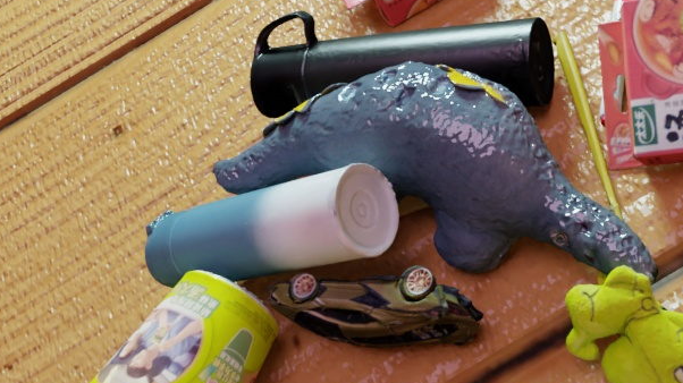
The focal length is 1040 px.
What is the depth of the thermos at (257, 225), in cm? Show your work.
Opposite edges: (145, 249), (397, 204)
Physical span across the line of sight ≈ 18.6 cm
Span in pixels = √((397 - 145)² + (249 - 204)²) = 256 px
Distance = focal length · physical span / span in pixels = 1040 · 18.6 / 256 = 75.6 cm
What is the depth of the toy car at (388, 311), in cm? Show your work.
Opposite edges: (275, 310), (473, 303)
Physical span across the line of sight ≈ 13.7 cm
Span in pixels = √((473 - 275)² + (310 - 303)²) = 198 px
Distance = focal length · physical span / span in pixels = 1040 · 13.7 / 198 = 72.0 cm
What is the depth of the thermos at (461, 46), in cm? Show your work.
Opposite edges: (251, 65), (553, 54)
Physical span across the line of sight ≈ 24.0 cm
Span in pixels = √((553 - 251)² + (65 - 54)²) = 302 px
Distance = focal length · physical span / span in pixels = 1040 · 24.0 / 302 = 82.6 cm
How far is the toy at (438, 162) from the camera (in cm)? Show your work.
Opposite edges: (263, 134), (657, 266)
Physical span across the line of sight ≈ 29.8 cm
Span in pixels = √((657 - 263)² + (266 - 134)²) = 416 px
Distance = focal length · physical span / span in pixels = 1040 · 29.8 / 416 = 74.5 cm
